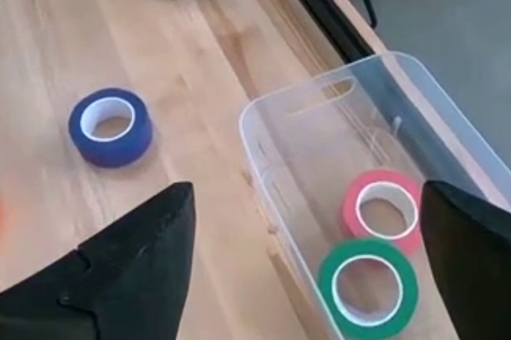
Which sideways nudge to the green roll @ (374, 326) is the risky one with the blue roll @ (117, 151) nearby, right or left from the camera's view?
left
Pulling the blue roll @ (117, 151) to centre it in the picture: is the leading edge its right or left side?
right
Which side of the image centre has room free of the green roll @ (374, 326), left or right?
left
